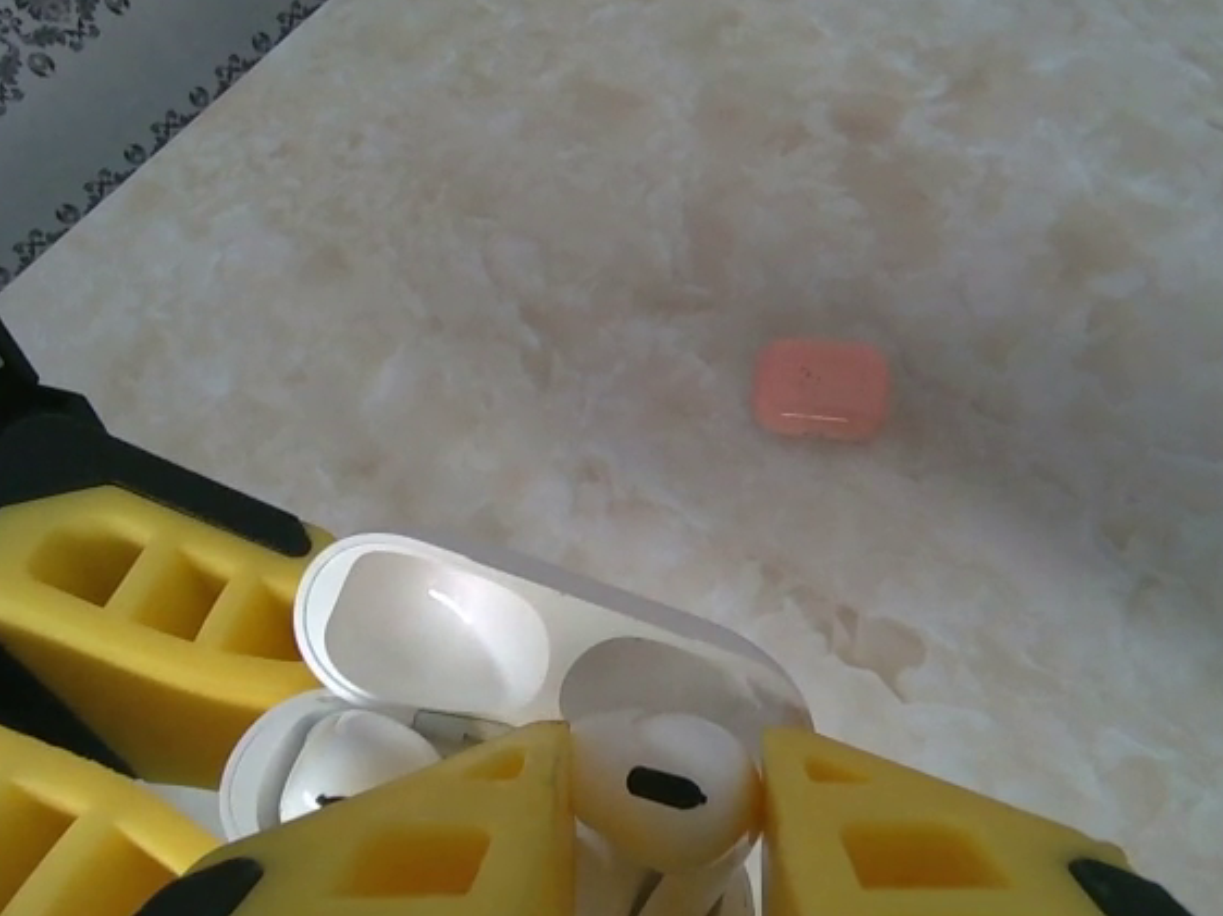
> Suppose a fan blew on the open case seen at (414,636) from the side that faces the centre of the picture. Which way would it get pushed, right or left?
left
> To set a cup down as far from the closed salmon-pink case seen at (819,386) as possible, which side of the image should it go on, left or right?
left
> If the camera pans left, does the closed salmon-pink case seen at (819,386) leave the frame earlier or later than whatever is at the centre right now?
earlier
